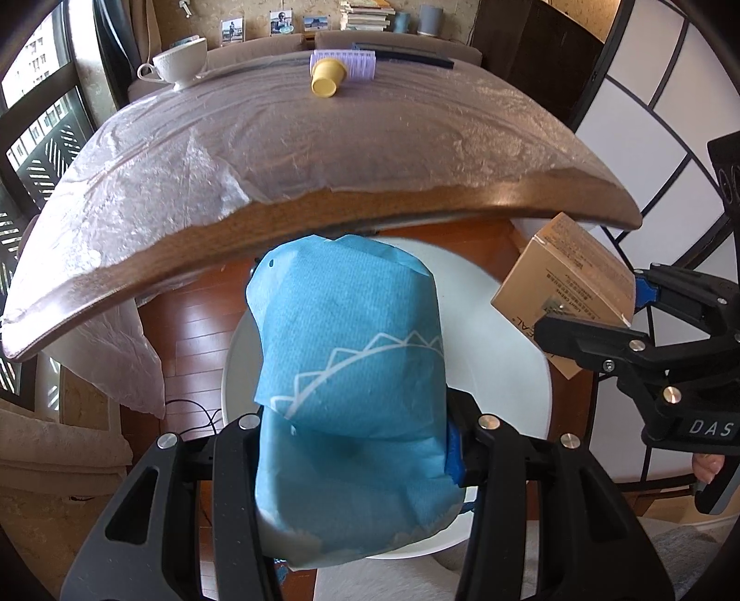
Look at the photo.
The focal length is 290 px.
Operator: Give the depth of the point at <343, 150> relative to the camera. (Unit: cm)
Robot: 16.3 cm
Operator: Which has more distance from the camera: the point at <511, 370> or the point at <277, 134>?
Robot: the point at <511, 370>
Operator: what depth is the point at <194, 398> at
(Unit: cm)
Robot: 79.1 cm
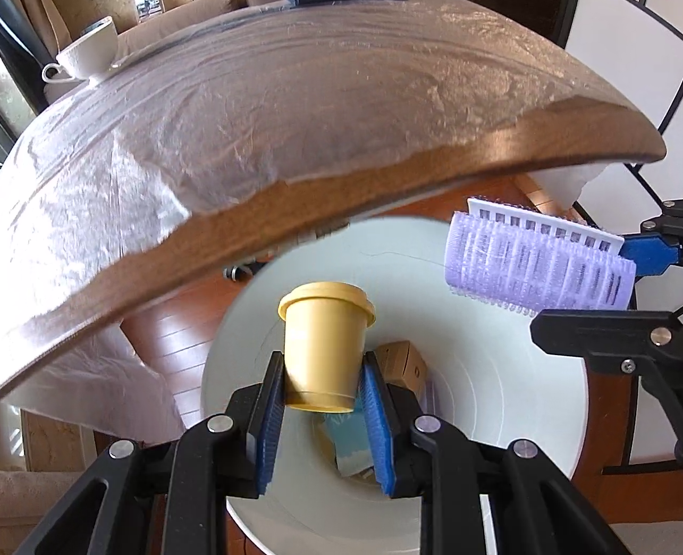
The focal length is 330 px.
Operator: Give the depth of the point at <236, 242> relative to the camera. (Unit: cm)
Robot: 12.3 cm
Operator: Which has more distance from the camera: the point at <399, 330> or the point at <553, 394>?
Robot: the point at <399, 330>
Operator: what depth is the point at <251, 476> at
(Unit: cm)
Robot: 6.1 cm
